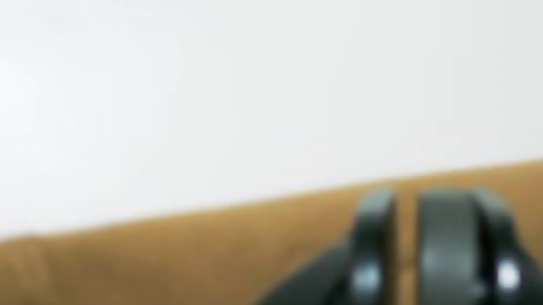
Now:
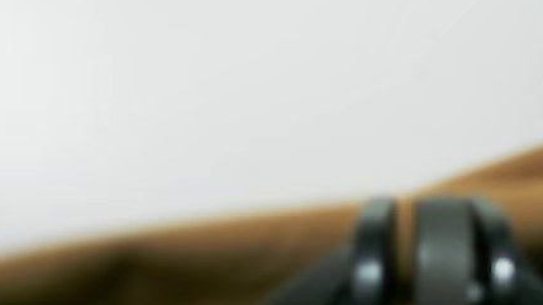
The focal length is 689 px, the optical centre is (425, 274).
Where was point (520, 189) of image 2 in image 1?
out of view
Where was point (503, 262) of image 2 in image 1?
on the gripper
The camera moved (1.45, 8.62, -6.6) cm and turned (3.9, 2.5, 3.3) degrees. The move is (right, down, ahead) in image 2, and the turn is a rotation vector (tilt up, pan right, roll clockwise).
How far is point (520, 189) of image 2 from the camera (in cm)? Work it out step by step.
Match in image 1: out of view, so can't triangulate
Depth by eye ≈ 26.1 cm
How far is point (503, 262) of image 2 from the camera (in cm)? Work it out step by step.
Match in image 1: it moves with the camera, so can't triangulate
Depth by eye ≈ 10.1 cm
